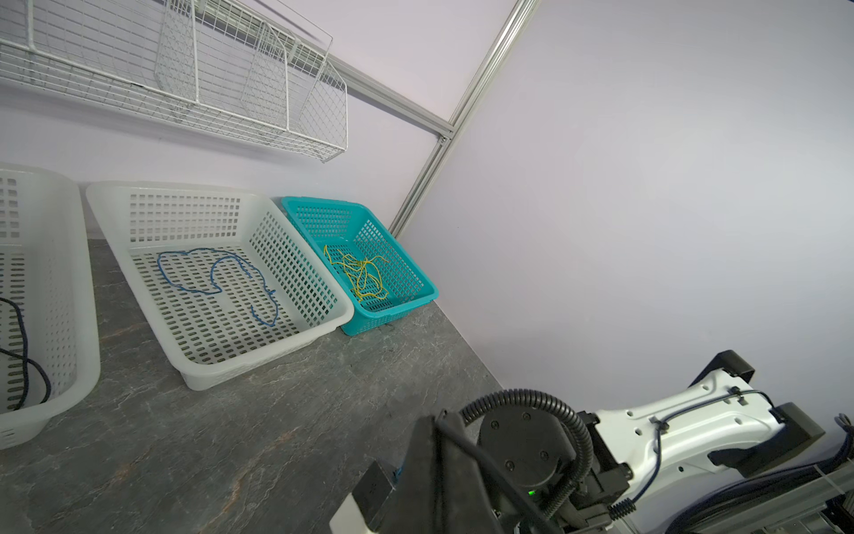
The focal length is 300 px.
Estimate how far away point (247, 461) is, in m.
0.39
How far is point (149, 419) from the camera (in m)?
0.36
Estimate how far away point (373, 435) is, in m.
0.51
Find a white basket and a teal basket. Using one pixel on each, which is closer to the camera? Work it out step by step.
White basket: pixel (152, 217), depth ≈ 49.9 cm
Teal basket: pixel (336, 225), depth ≈ 82.2 cm
Compare the depths: 49.9 < 82.2
Closer: white basket
